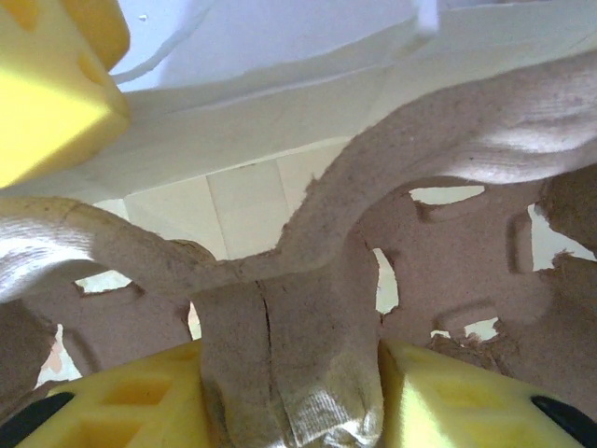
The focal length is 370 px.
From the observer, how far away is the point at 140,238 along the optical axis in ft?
0.21

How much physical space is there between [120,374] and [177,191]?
0.828 feet

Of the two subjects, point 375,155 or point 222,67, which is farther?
point 222,67

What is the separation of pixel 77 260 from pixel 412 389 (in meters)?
0.07

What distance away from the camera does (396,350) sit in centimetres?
8.2

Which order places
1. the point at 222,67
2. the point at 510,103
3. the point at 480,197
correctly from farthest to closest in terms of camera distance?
the point at 222,67 > the point at 480,197 > the point at 510,103

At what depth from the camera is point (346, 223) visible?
67mm

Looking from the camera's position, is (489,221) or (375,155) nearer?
(375,155)

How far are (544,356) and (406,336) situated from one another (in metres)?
0.04

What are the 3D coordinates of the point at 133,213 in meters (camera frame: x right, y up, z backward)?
(-0.137, 0.009, -0.307)

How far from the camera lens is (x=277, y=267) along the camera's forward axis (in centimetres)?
6.7

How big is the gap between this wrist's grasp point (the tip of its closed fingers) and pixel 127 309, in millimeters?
49

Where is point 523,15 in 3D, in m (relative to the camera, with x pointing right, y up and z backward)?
(0.163, 0.149, -0.260)

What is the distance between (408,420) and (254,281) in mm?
39

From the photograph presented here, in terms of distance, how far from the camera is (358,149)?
0.212 feet

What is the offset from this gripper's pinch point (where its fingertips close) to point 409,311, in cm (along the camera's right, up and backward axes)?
(3.0, 0.9, -0.8)

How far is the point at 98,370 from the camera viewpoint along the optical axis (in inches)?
4.06

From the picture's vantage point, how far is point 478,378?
0.07 m

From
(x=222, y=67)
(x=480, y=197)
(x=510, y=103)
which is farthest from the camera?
(x=222, y=67)

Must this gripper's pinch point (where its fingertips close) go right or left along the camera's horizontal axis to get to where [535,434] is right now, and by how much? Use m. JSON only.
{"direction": "right", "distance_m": 0.035}

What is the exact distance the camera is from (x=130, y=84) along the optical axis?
0.968 feet

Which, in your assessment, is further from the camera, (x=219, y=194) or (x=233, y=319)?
(x=219, y=194)

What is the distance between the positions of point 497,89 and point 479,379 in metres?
0.05

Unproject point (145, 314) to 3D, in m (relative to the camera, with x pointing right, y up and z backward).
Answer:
(-0.041, -0.025, -0.100)

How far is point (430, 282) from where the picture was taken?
101mm

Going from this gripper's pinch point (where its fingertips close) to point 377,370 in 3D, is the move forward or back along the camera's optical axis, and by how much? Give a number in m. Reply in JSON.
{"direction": "back", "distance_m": 0.020}

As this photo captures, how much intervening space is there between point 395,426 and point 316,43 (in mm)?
312
